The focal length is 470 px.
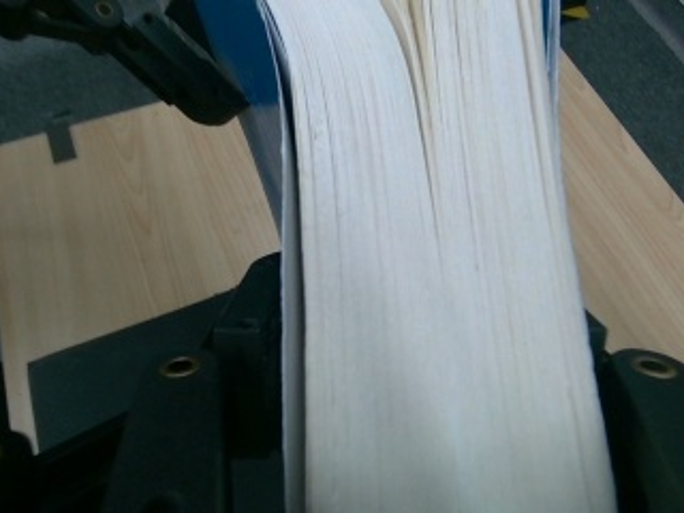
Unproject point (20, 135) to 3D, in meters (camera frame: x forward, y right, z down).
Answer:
(1.149, -0.793, -0.298)

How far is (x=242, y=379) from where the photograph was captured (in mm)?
74

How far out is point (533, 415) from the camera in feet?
0.20

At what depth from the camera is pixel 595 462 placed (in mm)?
60

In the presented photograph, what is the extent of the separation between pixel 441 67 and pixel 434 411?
0.177 ft

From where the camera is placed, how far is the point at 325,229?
71 millimetres

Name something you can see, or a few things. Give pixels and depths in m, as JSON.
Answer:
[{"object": "page block", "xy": [432, 214], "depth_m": 0.071}]

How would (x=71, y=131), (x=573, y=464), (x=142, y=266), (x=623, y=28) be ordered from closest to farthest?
1. (x=573, y=464)
2. (x=142, y=266)
3. (x=71, y=131)
4. (x=623, y=28)

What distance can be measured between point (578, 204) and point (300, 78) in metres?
0.42

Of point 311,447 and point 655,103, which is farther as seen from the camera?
point 655,103

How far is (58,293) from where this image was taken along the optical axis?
37.7 centimetres

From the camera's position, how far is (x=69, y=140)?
43.6cm

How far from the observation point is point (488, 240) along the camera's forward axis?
7.0cm

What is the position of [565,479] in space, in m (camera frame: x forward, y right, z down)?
(0.060, 0.029, 0.029)

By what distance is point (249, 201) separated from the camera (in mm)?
418

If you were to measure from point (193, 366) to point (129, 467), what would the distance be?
0.02 meters

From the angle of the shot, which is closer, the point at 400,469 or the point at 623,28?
the point at 400,469

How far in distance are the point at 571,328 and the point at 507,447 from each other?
0.063 feet
